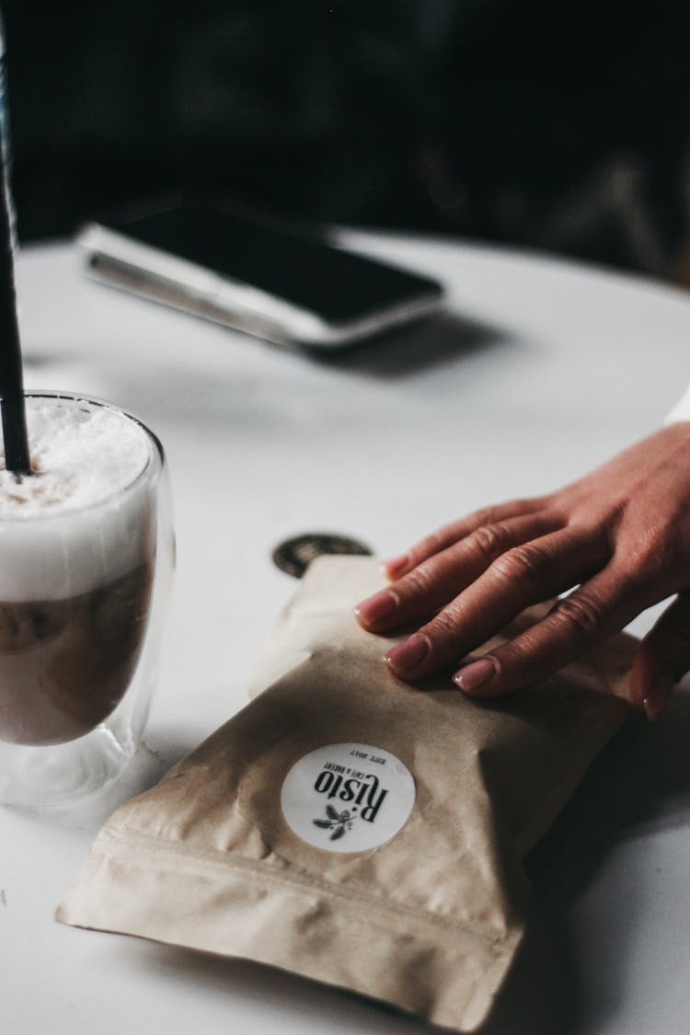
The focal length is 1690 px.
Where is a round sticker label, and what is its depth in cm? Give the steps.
Pixel: (348, 797)
Edges: (281, 803), (415, 791)
Size in the image = √((415 - 281)² + (803 - 791)²) = 135 px
Real size ≈ 3.9 cm
Depth = focal length · real size / size in the image = 1690 · 3.9 / 135 = 48.8 cm
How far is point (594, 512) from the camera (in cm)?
58.4
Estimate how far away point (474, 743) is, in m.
0.504
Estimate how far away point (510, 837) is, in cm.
48.5
